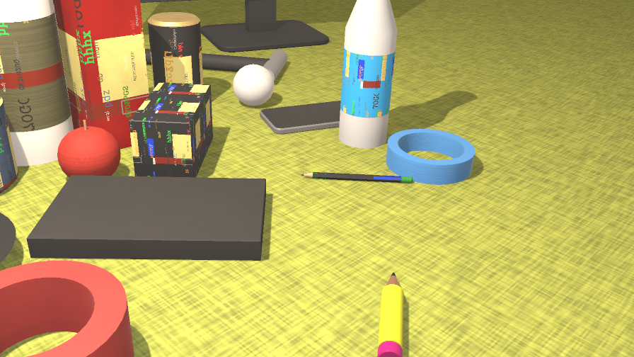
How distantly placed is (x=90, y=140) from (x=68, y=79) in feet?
0.453

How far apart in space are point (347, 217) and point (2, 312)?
1.006ft

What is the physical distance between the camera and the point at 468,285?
1.633ft

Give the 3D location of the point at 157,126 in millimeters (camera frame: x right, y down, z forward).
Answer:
(-160, -52, 602)

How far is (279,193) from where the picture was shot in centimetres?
62.3

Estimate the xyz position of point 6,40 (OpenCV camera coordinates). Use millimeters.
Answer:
(-306, -136, 591)

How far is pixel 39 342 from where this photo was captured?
1.378 feet

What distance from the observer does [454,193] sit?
639mm

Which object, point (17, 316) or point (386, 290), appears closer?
point (17, 316)

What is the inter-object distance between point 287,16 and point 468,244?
913 mm

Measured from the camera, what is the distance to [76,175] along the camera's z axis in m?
0.596

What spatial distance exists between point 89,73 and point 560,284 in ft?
1.673

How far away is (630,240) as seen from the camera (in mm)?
569

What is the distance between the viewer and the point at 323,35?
3.826ft

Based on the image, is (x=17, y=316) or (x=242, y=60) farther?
(x=242, y=60)

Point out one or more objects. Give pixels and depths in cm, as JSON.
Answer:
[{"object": "can", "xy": [175, 48], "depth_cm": 75.9}, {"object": "phone", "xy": [302, 117], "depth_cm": 79.0}, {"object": "box", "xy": [153, 219], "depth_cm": 52.9}]

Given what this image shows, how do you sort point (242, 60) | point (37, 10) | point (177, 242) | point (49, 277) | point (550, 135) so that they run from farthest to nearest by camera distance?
point (242, 60) → point (550, 135) → point (37, 10) → point (177, 242) → point (49, 277)

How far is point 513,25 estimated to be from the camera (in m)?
1.353
